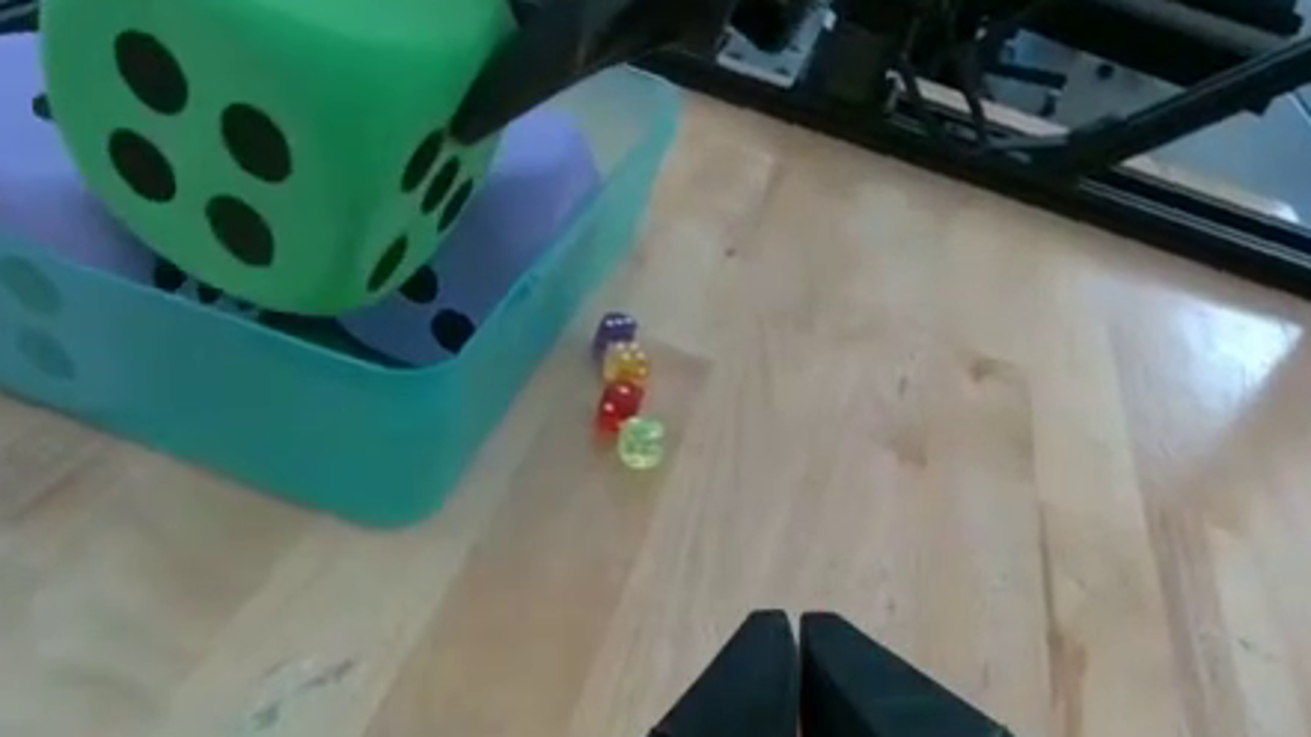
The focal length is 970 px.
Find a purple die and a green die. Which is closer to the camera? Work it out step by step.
Purple die: pixel (542, 173), depth ≈ 31.2 cm
Green die: pixel (266, 54), depth ≈ 19.7 cm
Comparison: 19.7 < 31.2
Closer: green die
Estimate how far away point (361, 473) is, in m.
0.274
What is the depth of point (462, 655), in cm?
26.4
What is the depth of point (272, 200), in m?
0.222
